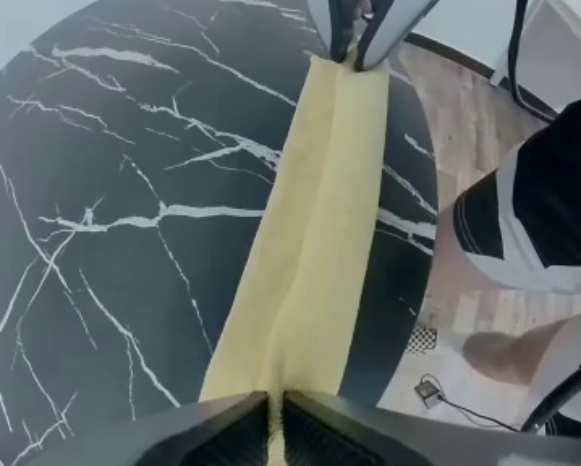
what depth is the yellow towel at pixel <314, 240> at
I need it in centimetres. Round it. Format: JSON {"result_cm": 14}
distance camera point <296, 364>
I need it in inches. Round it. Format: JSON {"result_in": 4}
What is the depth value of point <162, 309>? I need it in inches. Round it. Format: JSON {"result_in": 5}
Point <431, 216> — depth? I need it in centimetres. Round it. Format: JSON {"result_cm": 14}
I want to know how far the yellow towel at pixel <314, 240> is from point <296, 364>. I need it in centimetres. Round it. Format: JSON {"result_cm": 7}
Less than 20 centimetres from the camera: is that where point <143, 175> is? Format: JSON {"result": true}
